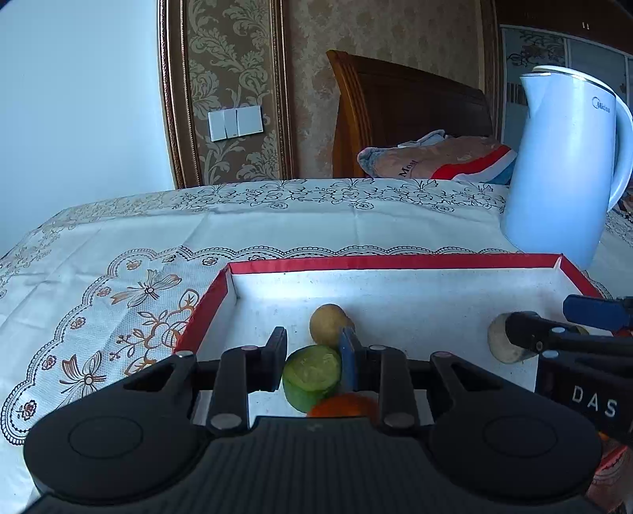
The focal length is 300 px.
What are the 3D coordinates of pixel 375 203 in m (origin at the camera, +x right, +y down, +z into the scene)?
(0.089, -0.087, 0.415)

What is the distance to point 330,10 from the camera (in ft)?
2.817

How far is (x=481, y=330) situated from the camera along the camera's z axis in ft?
0.634

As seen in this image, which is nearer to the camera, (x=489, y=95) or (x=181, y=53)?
(x=181, y=53)

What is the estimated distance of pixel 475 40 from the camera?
1.666 m

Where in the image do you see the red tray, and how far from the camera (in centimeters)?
(396,261), 22.8 centimeters

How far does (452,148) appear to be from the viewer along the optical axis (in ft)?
3.779

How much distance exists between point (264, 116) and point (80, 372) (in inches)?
34.73

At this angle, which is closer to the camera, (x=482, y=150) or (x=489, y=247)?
(x=489, y=247)

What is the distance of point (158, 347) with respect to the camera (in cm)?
19.6

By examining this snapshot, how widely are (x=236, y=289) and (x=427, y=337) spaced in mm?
151

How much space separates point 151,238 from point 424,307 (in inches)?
13.45

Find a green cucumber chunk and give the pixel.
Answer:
(311, 378)

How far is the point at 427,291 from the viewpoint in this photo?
230 millimetres

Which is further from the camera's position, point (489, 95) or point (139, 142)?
point (489, 95)

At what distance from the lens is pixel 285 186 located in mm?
492

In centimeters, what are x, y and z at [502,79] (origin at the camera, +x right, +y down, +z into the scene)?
(213.7, -207.9, 234.0)

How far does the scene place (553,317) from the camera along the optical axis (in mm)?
191

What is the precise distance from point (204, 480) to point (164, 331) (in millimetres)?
197
